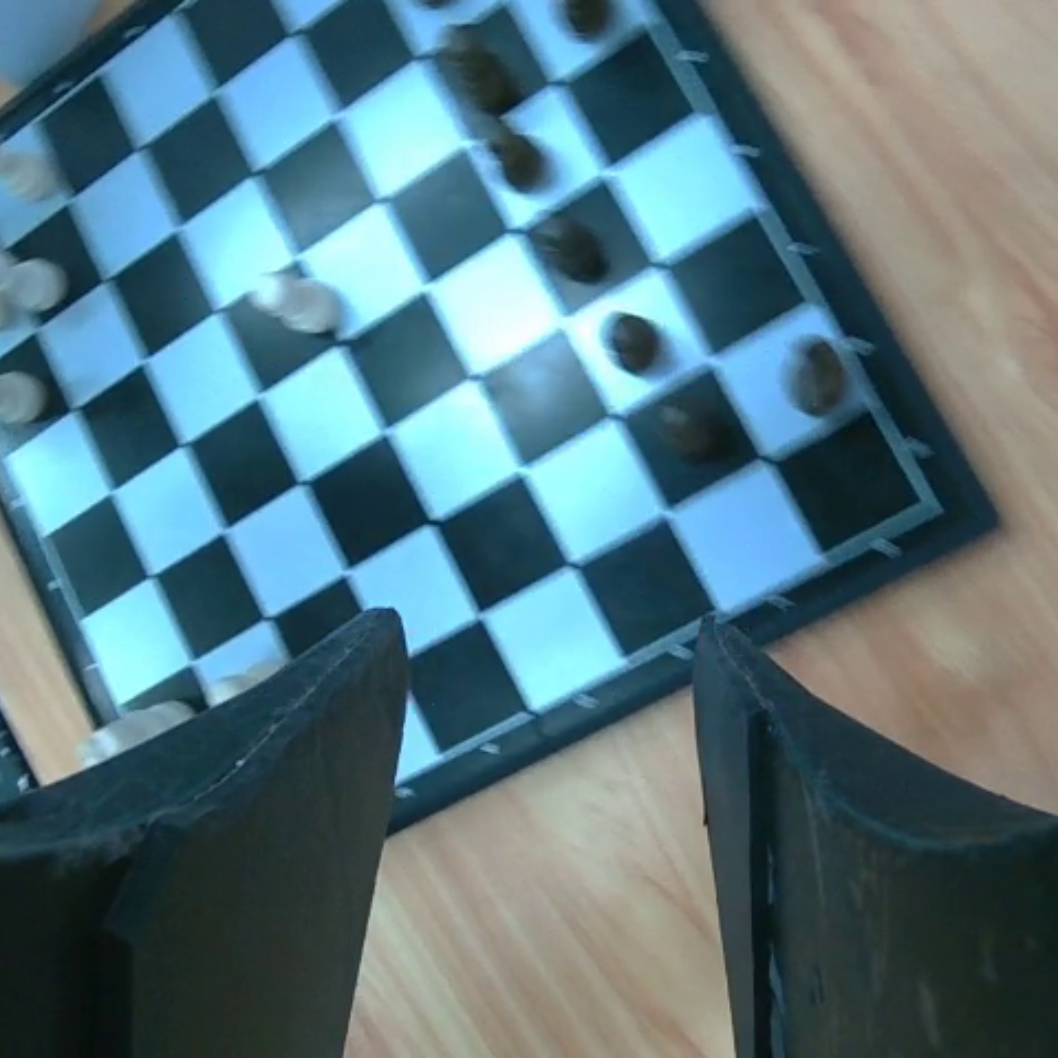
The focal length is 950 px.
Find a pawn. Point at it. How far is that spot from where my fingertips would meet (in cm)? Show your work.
Where the fingertips would meet: at (545, 638), depth ≈ 14.9 cm
Pawn: at (563, 236), depth ≈ 26.0 cm
Ahead = object depth − fingertip depth = 26.0 − 14.9 = 11.1 cm
Right of the fingertips ≈ 0.0 cm
Down from the fingertips ≈ -9.7 cm
Straight-line distance = √(ahead² + right² + down²) = √(11.1² + 0.0² + (-9.7)²) = 14.7 cm
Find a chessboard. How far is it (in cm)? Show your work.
Position in the image: (265, 479)
Edges: (21, 541), (788, 158)
Span in pixels = √((788 − 21)² + (541 − 158)²) = 857 px
Real span ≈ 27.8 cm
Distance from the camera = focal length × real span ÷ span in pixels = 950 × 27.8 ÷ 857 = 30.8 cm
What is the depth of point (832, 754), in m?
0.087
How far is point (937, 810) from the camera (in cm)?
7.1
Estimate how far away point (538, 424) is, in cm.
27.8
